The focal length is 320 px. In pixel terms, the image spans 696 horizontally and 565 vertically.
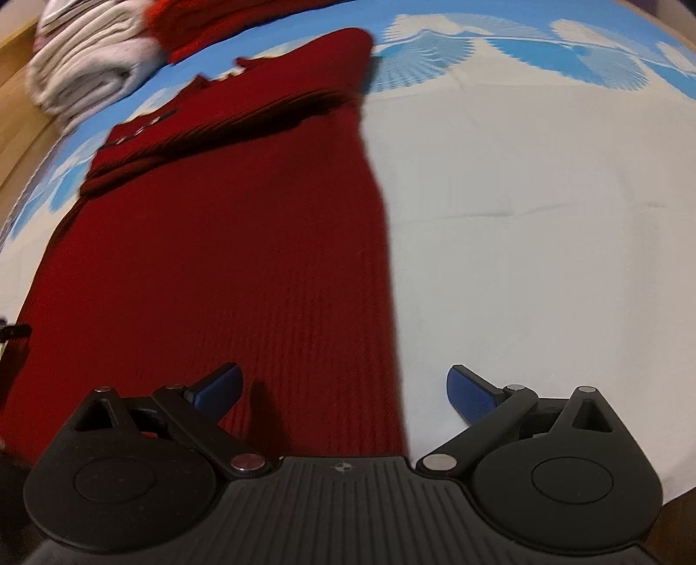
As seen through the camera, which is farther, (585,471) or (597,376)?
(597,376)

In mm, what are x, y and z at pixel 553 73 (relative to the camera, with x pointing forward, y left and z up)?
(258, -246, 257)

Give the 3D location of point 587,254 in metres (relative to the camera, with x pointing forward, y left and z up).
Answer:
(0.161, -0.151, 0.023)

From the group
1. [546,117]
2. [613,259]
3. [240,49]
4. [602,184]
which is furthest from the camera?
[240,49]

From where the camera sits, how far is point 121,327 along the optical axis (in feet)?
0.741

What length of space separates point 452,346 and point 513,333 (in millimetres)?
34

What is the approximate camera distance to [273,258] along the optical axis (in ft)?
0.702

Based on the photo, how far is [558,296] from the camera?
0.156m

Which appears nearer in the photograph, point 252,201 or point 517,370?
point 517,370

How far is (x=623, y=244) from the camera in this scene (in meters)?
0.155

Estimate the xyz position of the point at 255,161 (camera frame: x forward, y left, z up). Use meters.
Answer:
(0.269, 0.080, 0.117)

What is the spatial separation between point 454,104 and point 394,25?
0.302 m

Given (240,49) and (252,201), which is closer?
(252,201)

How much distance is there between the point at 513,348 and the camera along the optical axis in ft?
0.496

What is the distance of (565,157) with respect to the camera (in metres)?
0.198

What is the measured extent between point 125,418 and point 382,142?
0.258 metres

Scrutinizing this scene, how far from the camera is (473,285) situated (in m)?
0.173

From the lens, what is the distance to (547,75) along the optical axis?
257 mm

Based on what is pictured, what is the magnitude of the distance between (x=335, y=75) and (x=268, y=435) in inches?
12.31

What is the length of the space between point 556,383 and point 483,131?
0.671 ft

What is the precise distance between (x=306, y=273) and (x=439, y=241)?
0.277 ft

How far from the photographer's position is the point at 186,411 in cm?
7.6

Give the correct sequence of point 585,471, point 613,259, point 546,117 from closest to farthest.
point 585,471
point 613,259
point 546,117
